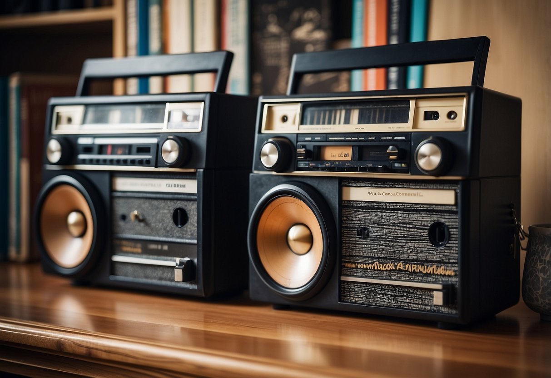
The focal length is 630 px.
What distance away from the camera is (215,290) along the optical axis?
40.1 inches

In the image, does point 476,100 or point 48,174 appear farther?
point 48,174

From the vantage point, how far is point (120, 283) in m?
1.10

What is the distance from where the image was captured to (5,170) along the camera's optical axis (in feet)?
4.81

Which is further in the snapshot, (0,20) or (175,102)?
(0,20)

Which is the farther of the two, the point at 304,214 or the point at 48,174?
the point at 48,174

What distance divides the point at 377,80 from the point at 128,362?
680mm

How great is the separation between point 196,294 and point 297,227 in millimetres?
210

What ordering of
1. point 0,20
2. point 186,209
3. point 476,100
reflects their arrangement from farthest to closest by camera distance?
point 0,20, point 186,209, point 476,100

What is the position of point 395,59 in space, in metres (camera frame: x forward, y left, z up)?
(0.95, -0.18, 0.20)

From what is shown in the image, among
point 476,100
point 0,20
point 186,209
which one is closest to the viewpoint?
point 476,100

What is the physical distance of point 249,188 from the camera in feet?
3.28

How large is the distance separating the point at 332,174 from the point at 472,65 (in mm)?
394

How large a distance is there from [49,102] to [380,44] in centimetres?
63

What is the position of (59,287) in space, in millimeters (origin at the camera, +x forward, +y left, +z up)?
(1169, 403, -183)

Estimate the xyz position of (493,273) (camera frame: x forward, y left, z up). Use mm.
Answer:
(879, -305, -119)

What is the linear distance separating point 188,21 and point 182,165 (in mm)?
446

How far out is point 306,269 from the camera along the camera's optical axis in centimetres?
94

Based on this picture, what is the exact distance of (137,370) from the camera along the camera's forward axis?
32.2 inches

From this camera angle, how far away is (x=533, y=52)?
1.07m

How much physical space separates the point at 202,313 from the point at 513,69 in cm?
67

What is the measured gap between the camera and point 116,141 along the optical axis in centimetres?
108

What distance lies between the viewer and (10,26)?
1.49m
